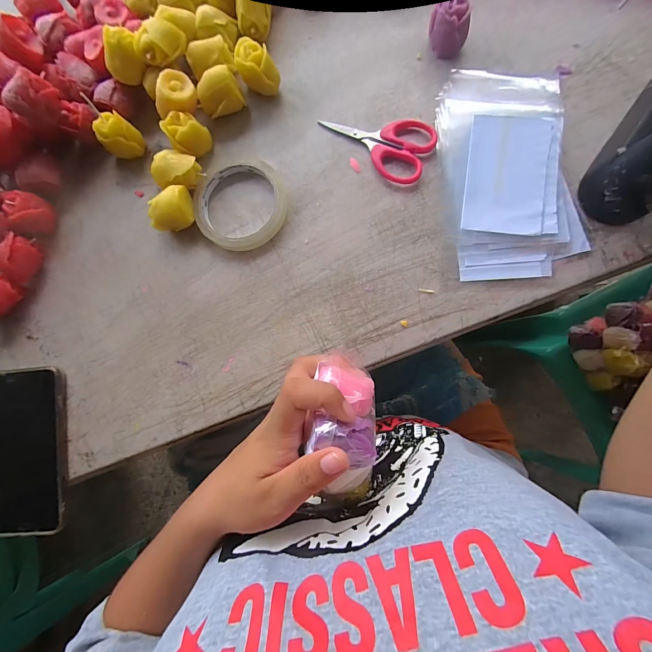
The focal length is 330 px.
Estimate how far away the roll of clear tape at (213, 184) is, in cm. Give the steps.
Opposite edges: (193, 206), (287, 206)
Physical size: about 9.4 cm
Apparent size = 287 - 193 = 94 px
Depth = focal length * physical size / apparent size = 330 * 9.4 / 94 = 33.0 cm
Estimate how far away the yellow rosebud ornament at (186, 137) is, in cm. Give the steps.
Opposite edges: (165, 117), (208, 153)
Physical size: about 5.6 cm
Apparent size = sqrt((208 - 165)^2 + (153 - 117)^2) = 56 px
Depth = focal length * physical size / apparent size = 330 * 5.6 / 56 = 33.0 cm
